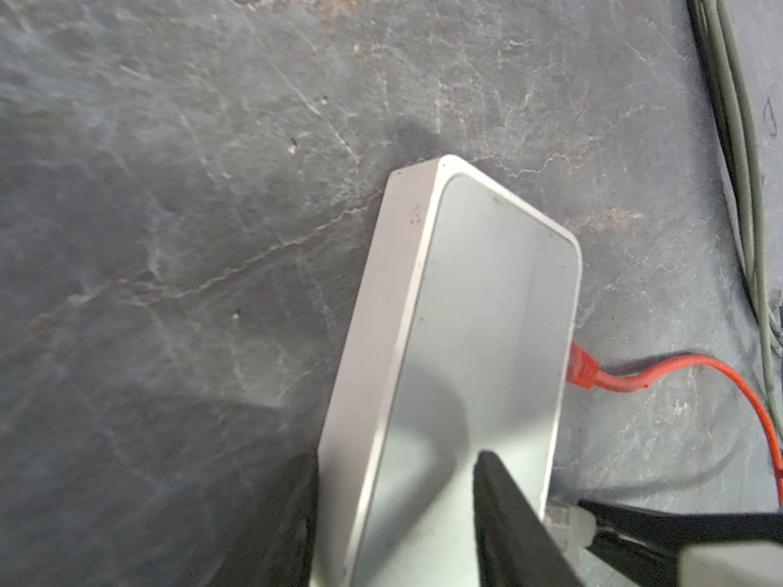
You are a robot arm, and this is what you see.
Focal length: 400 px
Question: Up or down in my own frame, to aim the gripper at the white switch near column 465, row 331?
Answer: Up

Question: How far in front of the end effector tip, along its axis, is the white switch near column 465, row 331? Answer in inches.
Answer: 0.8 in

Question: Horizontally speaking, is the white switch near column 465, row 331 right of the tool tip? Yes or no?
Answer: Yes

